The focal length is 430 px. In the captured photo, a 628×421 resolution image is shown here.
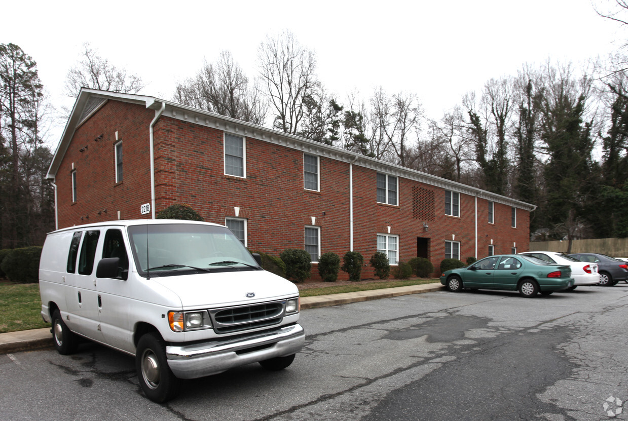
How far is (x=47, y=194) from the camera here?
38.0 metres

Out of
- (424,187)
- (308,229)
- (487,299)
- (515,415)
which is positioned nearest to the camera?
(515,415)

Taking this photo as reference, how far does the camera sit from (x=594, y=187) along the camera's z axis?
3988 centimetres

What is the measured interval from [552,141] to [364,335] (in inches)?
1612

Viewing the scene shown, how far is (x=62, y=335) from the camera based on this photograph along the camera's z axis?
6441 millimetres

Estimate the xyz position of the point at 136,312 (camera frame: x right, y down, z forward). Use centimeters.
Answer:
(-193, 111, 466)

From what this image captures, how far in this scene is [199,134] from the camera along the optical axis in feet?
47.9

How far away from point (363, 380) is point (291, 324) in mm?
1089

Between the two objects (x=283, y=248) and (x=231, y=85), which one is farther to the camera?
(x=231, y=85)

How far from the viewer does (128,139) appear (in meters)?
15.6

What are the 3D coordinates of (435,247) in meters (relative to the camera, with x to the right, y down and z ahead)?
(7.31, 2.26, 25.88)

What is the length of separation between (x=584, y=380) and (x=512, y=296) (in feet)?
30.7

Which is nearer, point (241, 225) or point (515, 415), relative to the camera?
point (515, 415)

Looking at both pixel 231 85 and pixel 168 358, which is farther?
pixel 231 85

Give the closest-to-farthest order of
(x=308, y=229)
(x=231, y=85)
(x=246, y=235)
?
(x=246, y=235) → (x=308, y=229) → (x=231, y=85)

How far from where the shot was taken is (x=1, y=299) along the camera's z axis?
11523 mm

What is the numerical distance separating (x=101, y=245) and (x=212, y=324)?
2277 mm

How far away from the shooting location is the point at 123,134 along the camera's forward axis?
52.6 feet

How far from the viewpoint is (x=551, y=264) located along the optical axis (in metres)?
13.6

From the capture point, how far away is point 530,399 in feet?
14.5

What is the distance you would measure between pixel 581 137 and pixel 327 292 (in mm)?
38731

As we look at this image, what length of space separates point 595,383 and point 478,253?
85.9 feet

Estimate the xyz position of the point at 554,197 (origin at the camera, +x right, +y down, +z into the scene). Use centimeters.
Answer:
(2282, -125, 4066)
